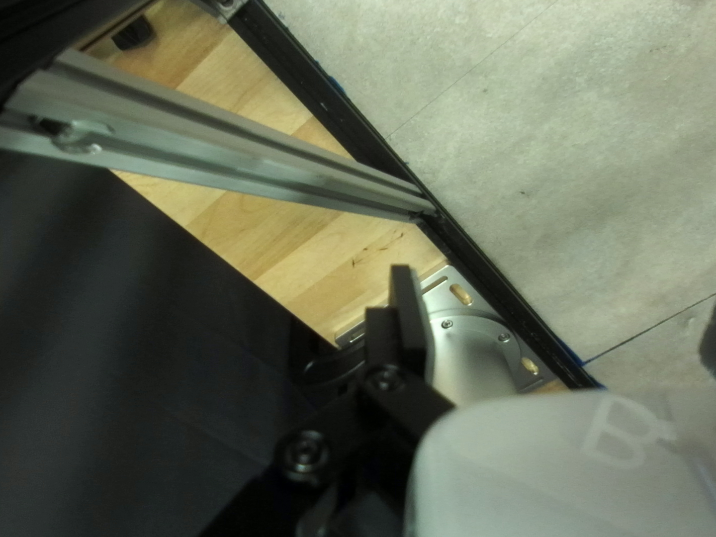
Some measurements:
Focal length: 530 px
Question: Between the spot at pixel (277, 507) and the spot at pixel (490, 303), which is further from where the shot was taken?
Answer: In this photo, of the spot at pixel (490, 303) and the spot at pixel (277, 507), the more distant one is the spot at pixel (490, 303).

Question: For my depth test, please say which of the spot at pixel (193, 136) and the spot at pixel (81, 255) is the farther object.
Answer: Depth comparison of the spot at pixel (193, 136) and the spot at pixel (81, 255): the farther is the spot at pixel (81, 255).

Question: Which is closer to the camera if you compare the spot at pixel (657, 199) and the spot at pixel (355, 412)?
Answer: Checking the spot at pixel (657, 199) against the spot at pixel (355, 412), the one with less depth is the spot at pixel (355, 412).

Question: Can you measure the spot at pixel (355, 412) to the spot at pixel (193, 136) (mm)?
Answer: A string stretched from the spot at pixel (355, 412) to the spot at pixel (193, 136) would measure 94 mm.

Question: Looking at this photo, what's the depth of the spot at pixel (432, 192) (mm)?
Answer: In camera coordinates, the spot at pixel (432, 192) has a depth of 399 mm.

